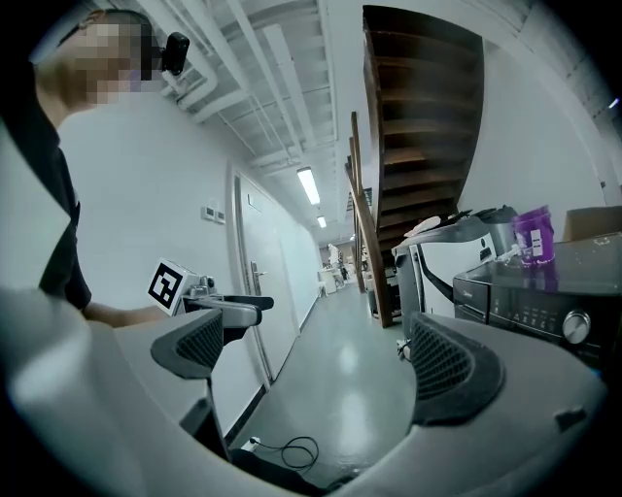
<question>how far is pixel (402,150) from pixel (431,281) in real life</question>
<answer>1165 millimeters</answer>
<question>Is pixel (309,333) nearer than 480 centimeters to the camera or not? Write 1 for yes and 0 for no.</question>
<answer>1</answer>
